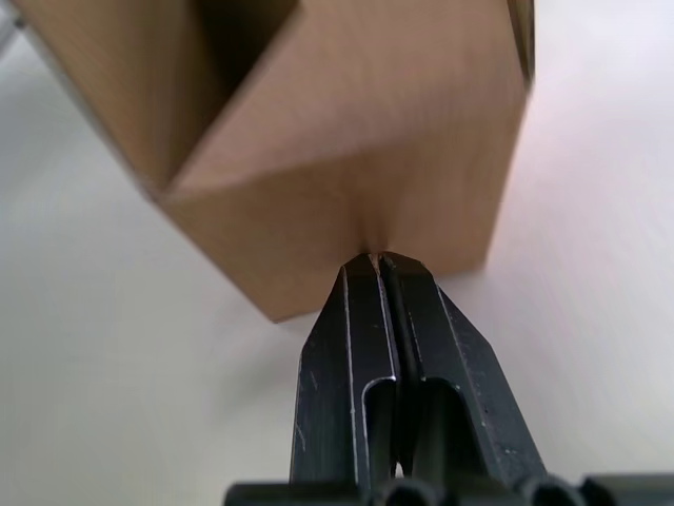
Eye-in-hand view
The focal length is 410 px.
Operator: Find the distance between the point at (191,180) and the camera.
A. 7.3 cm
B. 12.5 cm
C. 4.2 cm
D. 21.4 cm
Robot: A. 7.3 cm
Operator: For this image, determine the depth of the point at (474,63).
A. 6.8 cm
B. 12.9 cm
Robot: A. 6.8 cm
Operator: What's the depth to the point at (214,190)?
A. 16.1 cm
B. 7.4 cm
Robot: B. 7.4 cm
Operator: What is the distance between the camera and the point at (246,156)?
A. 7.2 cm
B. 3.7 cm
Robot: A. 7.2 cm
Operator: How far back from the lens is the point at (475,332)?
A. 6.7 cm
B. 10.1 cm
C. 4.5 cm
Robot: A. 6.7 cm
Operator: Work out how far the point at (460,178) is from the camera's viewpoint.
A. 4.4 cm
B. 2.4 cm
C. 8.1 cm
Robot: C. 8.1 cm
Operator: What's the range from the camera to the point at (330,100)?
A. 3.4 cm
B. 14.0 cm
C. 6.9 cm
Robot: C. 6.9 cm
